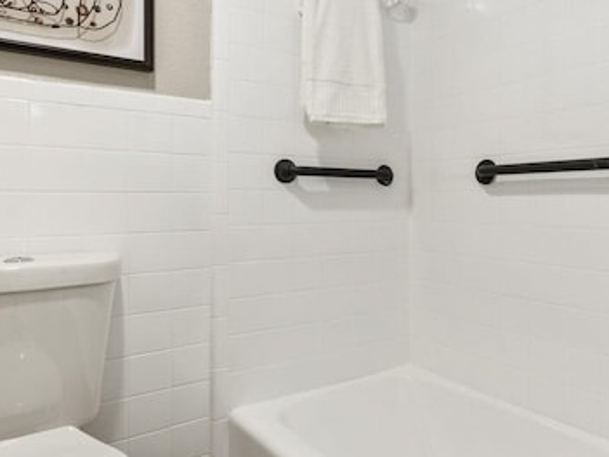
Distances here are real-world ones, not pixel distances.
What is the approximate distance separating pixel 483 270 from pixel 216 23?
3.60ft

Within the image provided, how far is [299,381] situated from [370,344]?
292 millimetres

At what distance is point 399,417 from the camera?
1814 millimetres

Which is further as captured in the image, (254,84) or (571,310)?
(254,84)

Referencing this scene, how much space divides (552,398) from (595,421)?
5.2 inches

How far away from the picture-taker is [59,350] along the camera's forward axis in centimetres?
132

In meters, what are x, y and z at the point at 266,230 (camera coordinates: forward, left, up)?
(1.73, 0.11, 0.00)

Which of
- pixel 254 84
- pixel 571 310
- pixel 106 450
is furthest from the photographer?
pixel 254 84

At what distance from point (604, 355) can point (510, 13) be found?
1.02 m

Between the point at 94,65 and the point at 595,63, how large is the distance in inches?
51.1

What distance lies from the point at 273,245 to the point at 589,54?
3.46 feet

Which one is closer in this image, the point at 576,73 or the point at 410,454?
the point at 576,73

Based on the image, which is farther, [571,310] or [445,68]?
[445,68]

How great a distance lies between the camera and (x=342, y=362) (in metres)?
1.88

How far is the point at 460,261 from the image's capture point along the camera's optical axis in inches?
70.0

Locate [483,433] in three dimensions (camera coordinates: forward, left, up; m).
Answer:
(1.62, -0.54, -0.62)

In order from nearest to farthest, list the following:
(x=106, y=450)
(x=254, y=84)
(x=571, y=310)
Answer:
(x=106, y=450), (x=571, y=310), (x=254, y=84)

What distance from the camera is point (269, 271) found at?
1.74m

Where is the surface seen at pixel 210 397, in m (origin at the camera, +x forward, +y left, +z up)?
(1.69, 0.27, -0.49)

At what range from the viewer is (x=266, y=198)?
5.65ft

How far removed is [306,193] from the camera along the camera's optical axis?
1.79 metres

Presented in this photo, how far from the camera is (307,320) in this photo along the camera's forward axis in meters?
1.81

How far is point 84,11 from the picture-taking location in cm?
148
